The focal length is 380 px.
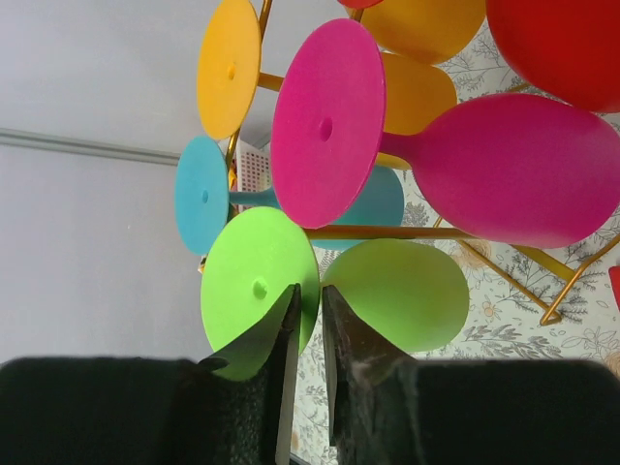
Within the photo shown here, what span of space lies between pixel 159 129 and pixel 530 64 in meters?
0.869

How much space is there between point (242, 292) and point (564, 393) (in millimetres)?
153

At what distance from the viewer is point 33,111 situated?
76.6 cm

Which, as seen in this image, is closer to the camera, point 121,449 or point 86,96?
point 121,449

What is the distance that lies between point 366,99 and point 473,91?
1.362 feet

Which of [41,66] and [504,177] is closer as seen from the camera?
[504,177]

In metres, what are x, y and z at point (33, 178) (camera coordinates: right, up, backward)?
(-0.648, 0.135, -0.867)

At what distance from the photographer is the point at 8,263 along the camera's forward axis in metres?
0.817

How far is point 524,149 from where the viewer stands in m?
0.165

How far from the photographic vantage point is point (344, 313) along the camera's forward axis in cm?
10.4

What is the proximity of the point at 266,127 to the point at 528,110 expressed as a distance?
31.41 inches

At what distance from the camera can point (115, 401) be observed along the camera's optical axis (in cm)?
3.2

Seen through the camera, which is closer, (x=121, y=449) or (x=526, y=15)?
(x=121, y=449)

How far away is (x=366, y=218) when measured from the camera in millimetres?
297

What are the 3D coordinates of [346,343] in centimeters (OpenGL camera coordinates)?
(0.7, -2.3, -8.3)

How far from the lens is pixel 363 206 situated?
295 millimetres

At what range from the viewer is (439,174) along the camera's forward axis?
0.172m
